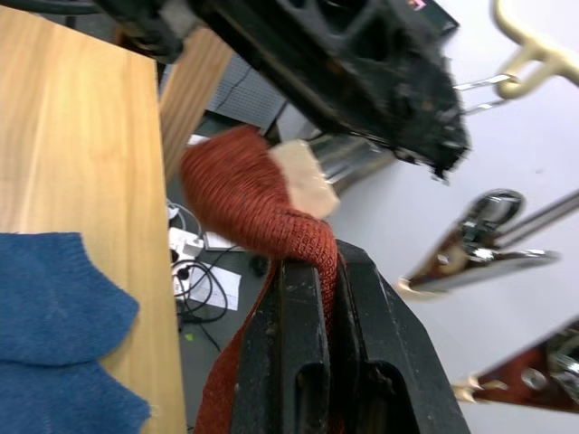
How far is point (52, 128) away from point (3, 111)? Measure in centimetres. 3.8
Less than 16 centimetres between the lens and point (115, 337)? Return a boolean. False
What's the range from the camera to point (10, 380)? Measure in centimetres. 19.3
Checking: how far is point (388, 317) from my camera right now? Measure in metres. 0.065
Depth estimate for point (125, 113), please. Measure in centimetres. 37.9
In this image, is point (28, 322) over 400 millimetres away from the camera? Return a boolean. False
